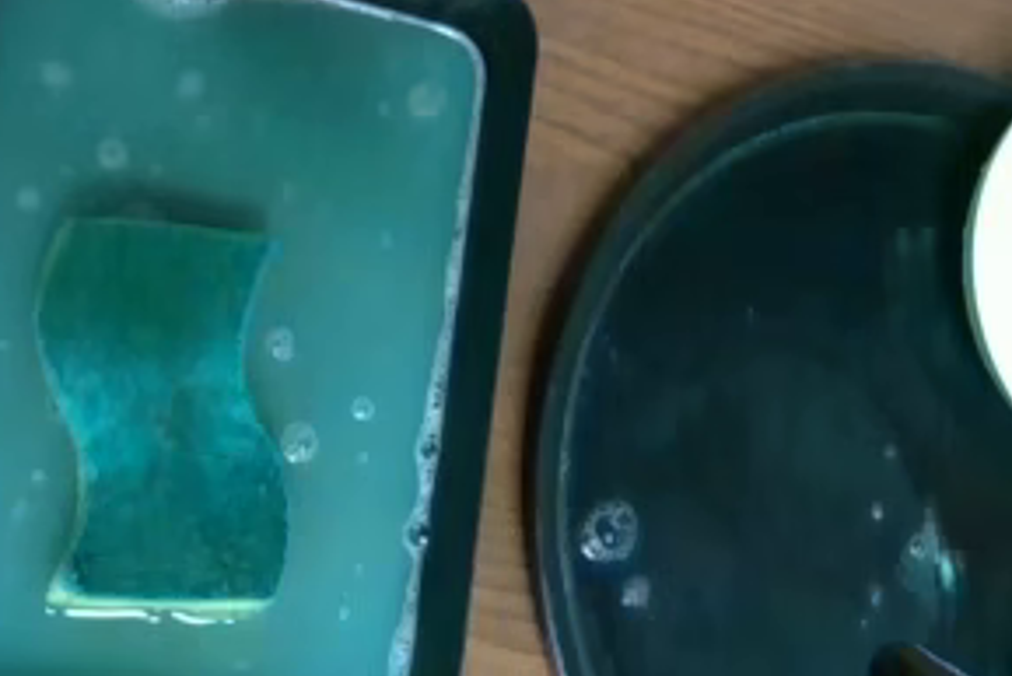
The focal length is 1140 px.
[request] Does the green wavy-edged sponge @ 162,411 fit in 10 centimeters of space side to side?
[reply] Yep
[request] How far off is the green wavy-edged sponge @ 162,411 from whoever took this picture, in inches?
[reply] 13.6
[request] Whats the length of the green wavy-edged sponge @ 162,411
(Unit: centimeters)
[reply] 11.7
